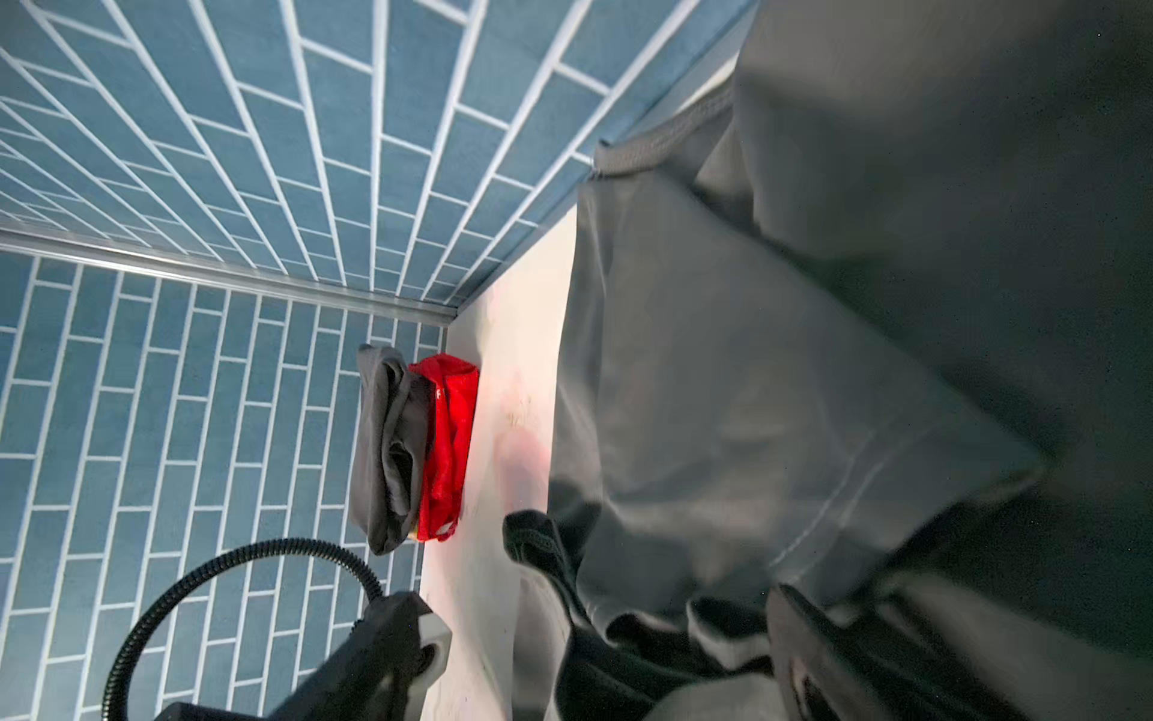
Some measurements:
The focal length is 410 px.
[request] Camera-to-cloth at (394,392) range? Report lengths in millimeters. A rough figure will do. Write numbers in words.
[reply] Four hundred forty-six millimetres
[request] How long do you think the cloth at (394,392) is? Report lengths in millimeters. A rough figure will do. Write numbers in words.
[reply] Two hundred nineteen millimetres
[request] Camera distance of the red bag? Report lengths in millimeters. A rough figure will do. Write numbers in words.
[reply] Four hundred seventy-three millimetres
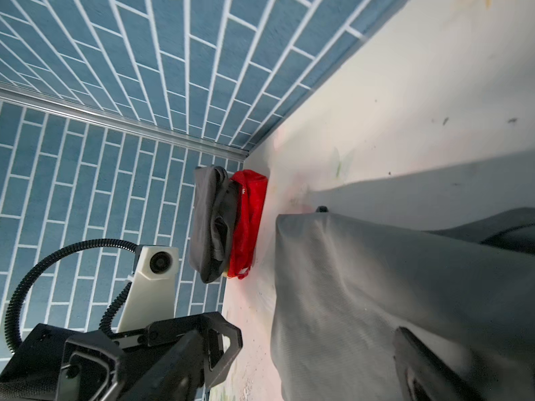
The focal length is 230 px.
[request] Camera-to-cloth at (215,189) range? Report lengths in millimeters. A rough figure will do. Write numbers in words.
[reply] Four hundred eighteen millimetres
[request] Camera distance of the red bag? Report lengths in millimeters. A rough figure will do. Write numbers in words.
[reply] Four hundred forty-six millimetres
